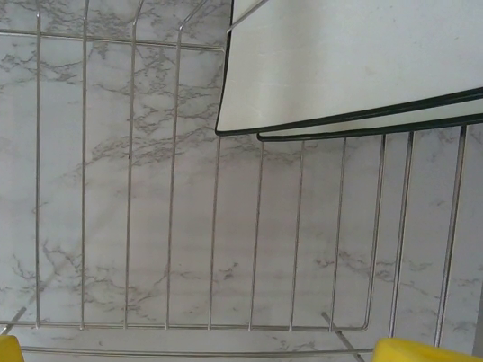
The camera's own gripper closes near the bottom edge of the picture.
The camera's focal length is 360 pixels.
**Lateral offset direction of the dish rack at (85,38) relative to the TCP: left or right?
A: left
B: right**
A: left

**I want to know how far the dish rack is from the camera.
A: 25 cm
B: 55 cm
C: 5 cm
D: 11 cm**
A: 25 cm

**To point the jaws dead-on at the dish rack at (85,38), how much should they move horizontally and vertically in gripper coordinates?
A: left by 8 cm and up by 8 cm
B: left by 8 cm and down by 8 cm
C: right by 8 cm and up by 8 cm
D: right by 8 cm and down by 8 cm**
A: left by 8 cm and up by 8 cm

